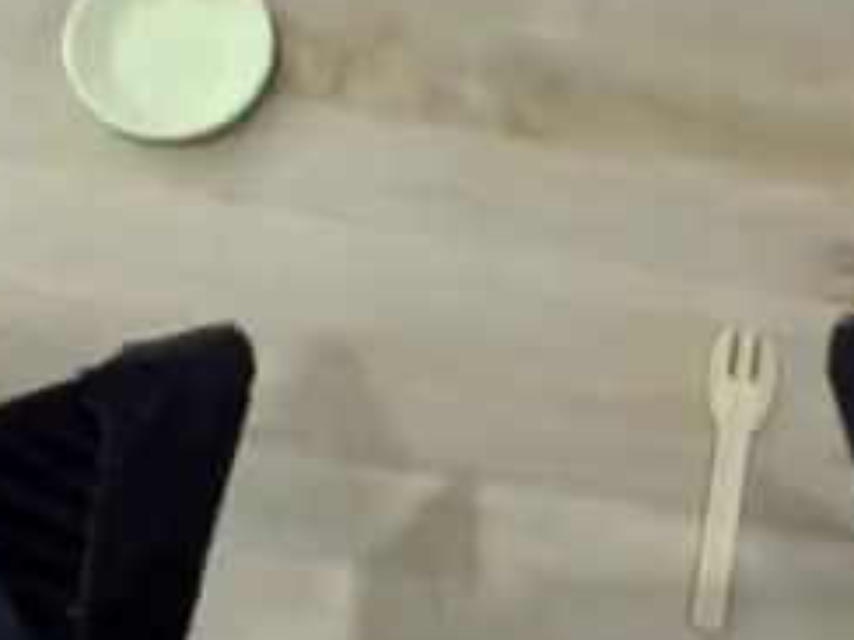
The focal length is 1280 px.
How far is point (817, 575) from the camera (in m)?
0.472
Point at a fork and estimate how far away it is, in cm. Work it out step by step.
Pixel: (743, 365)
Endpoints: (722, 629), (745, 329)
Apparent size = sqrt((745 - 722)^2 + (629 - 329)^2) = 301 px
Physical size ≈ 11.1 cm
Depth = focal length * physical size / apparent size = 1280 * 11.1 / 301 = 47.2 cm
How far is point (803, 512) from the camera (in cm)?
47.8
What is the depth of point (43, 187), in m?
0.483
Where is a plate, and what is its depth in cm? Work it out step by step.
Pixel: (169, 26)
Endpoints: (64, 47), (274, 47)
Apparent size = 274 - 64 = 210 px
Physical size ≈ 7.9 cm
Depth = focal length * physical size / apparent size = 1280 * 7.9 / 210 = 48.2 cm
